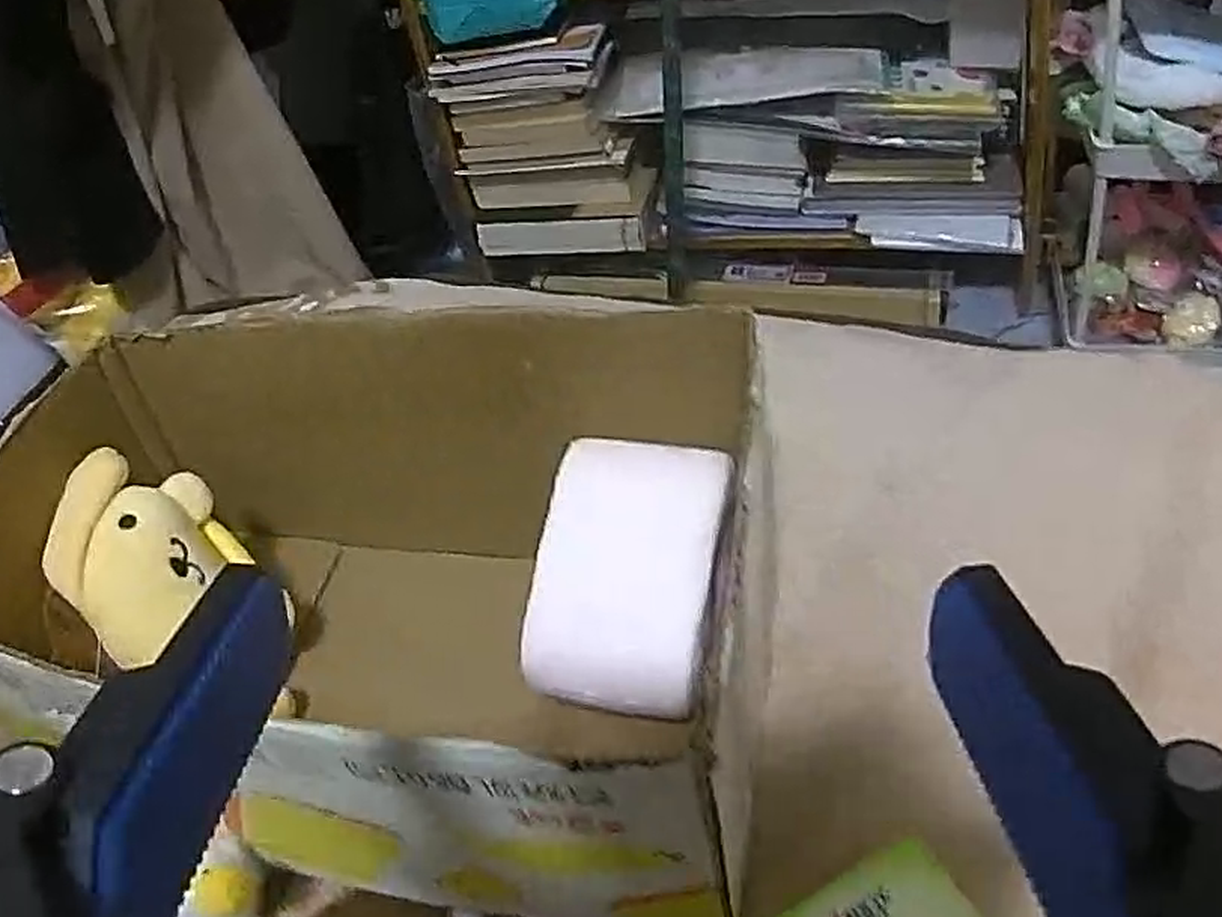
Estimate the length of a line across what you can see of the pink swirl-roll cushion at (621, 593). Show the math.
Actual size ~ 8.0 cm
Endpoints: (604, 709), (644, 442)
Apparent size = sqrt((644 - 604)**2 + (709 - 442)**2) = 270 px
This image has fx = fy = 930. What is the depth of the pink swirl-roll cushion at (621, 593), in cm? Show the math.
Depth = focal length * actual size / apparent size = 930 * 8.0 / 270 = 27.6 cm
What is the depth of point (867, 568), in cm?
31.4
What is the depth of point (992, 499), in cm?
32.8
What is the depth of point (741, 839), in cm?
21.2
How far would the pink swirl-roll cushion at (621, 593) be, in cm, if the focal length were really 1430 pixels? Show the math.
Depth = focal length * actual size / apparent size = 1430 * 8.0 / 270 = 42.4 cm
